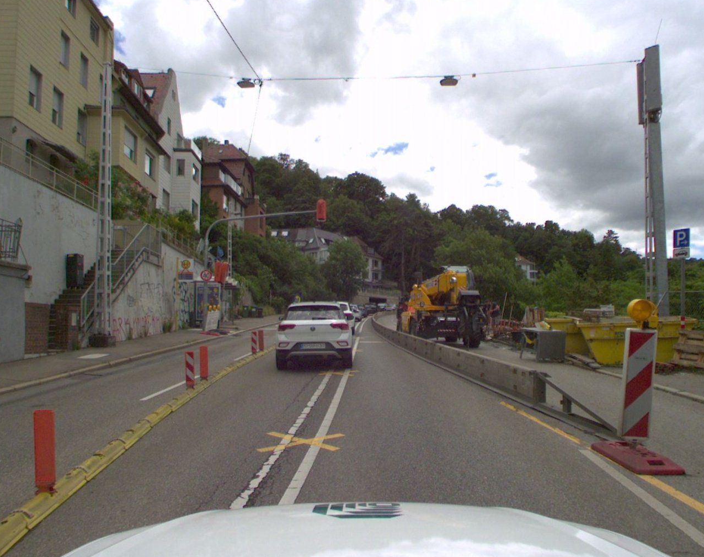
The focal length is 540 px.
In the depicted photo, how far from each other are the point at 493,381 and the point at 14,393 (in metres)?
8.64

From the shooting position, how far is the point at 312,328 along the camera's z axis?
36.6ft

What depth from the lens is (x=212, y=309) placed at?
1004 inches

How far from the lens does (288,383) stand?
10042 mm

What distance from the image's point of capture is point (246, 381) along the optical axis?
10340 millimetres

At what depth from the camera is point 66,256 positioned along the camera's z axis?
19.1 metres

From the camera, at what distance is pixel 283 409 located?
7.64m

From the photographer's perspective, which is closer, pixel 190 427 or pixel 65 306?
pixel 190 427

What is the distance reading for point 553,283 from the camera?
43445 mm

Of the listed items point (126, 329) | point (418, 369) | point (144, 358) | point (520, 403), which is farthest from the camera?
point (126, 329)

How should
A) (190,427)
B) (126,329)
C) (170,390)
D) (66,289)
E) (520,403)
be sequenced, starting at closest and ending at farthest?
(190,427) < (520,403) < (170,390) < (66,289) < (126,329)

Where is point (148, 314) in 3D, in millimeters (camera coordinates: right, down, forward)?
(-8590, 1542, 22440)

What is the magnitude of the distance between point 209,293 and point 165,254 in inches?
174

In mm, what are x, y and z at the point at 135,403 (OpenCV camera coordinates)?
(-3387, 1936, 8239)

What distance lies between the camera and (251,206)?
77953 millimetres

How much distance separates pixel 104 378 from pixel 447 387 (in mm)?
7291

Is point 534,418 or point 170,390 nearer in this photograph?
point 534,418

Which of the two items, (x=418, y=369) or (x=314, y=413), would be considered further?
(x=418, y=369)

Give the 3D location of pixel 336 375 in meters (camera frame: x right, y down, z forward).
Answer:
(-0.34, 1.98, 10.87)

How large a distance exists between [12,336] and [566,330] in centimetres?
1469

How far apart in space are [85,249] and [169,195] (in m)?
30.1

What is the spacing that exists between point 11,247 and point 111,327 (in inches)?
147

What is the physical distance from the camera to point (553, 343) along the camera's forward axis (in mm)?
14165
